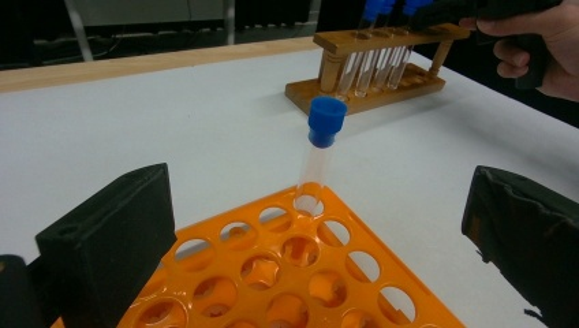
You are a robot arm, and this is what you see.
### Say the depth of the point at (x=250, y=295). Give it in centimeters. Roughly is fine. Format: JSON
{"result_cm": 13}

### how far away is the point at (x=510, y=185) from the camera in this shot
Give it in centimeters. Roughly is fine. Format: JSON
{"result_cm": 7}

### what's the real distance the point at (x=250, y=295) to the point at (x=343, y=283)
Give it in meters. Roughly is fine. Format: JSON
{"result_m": 0.04}

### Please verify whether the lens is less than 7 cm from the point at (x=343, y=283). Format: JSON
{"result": false}

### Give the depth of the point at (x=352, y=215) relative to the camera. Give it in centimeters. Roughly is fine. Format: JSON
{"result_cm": 17}

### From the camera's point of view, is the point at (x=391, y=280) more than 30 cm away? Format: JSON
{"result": false}

